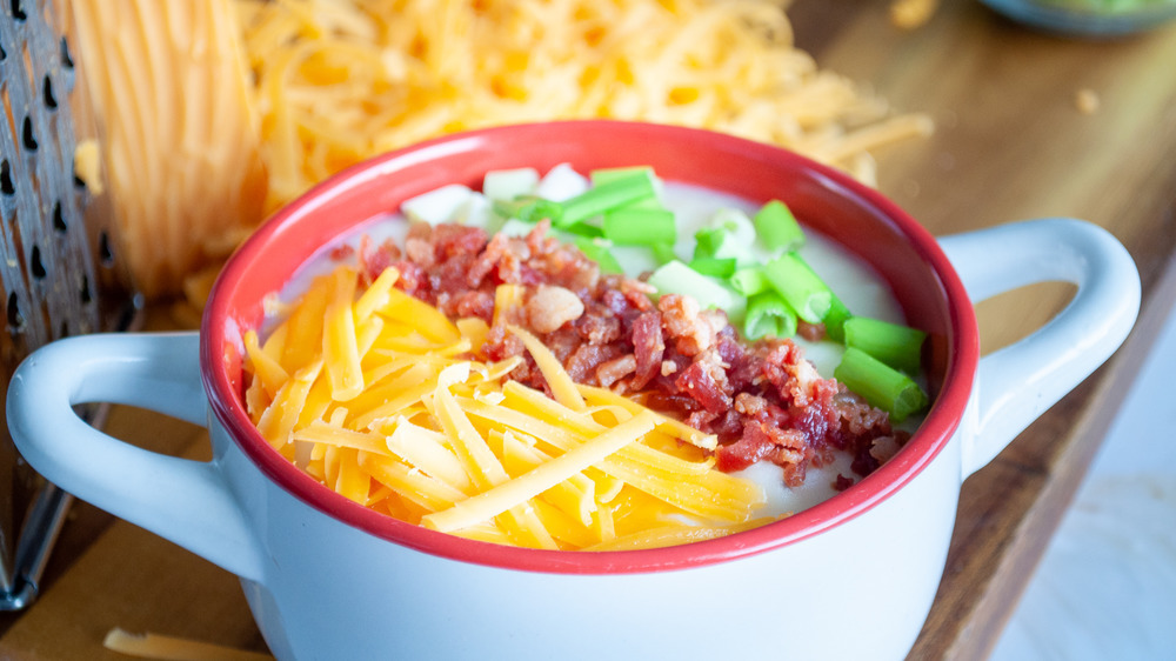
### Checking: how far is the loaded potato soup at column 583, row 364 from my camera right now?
Approx. 0.283 meters

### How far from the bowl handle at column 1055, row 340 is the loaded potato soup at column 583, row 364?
Approx. 0.076 meters

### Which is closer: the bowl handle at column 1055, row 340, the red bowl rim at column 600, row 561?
The red bowl rim

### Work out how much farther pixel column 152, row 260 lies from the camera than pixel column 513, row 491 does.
Approx. 0.137 meters

